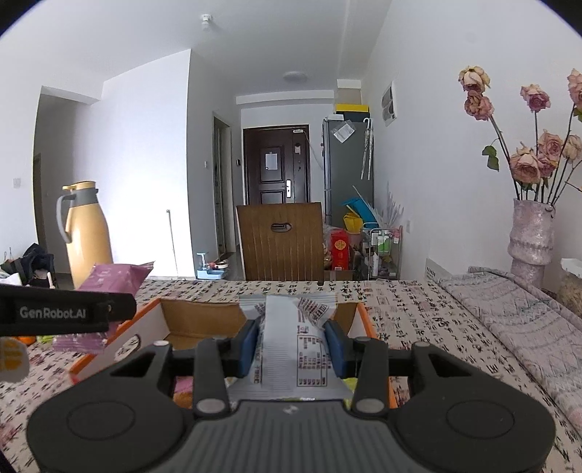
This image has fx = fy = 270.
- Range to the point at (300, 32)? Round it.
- About 81in.
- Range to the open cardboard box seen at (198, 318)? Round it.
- About 16in.
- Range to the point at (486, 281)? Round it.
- About 22in.
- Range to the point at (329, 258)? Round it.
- About 72in.
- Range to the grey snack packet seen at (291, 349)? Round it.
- About 5in.
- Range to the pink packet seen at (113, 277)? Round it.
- About 7in.
